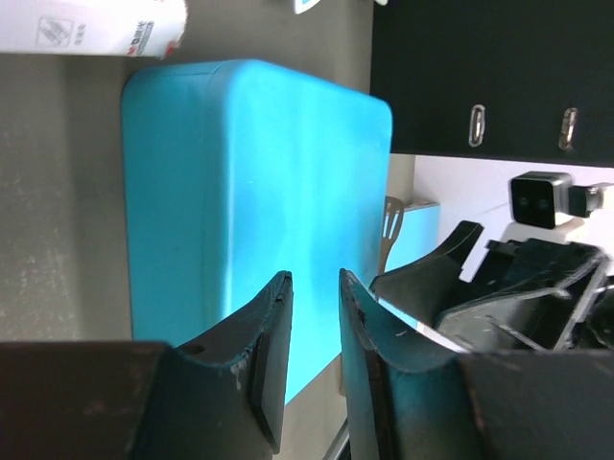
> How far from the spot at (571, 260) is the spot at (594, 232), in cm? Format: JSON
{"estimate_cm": 45.3}
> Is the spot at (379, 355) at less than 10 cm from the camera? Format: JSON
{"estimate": true}
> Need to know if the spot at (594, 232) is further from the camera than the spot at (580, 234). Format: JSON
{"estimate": true}
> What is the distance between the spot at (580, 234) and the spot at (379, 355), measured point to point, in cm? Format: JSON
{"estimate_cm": 30.2}
